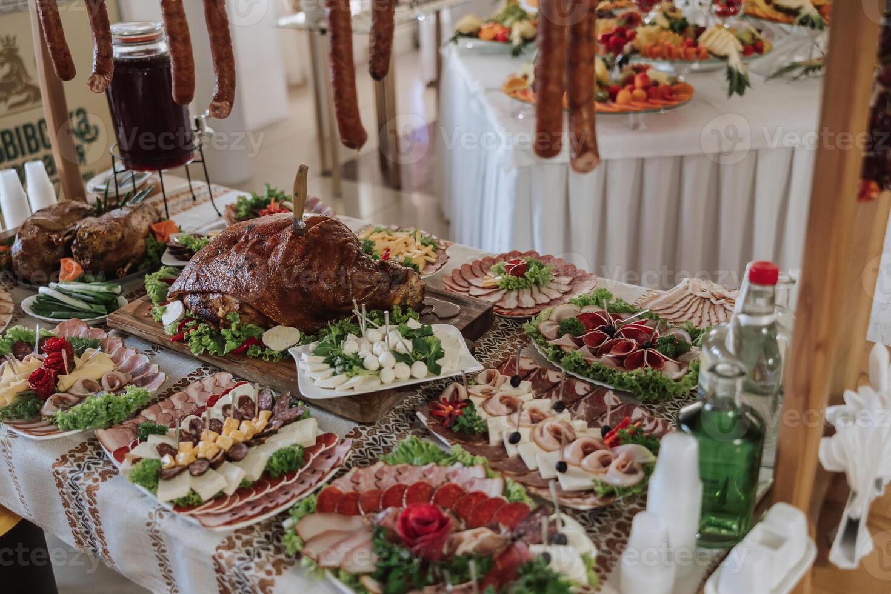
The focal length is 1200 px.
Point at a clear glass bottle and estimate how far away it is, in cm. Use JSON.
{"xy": [726, 455], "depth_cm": 146.7}
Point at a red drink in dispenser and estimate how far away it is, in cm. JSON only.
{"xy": [147, 100], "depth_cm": 227.2}
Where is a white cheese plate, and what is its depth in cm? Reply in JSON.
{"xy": [327, 394], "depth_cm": 172.6}
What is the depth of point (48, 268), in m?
2.204
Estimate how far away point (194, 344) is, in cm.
188.7
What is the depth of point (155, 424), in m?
1.695
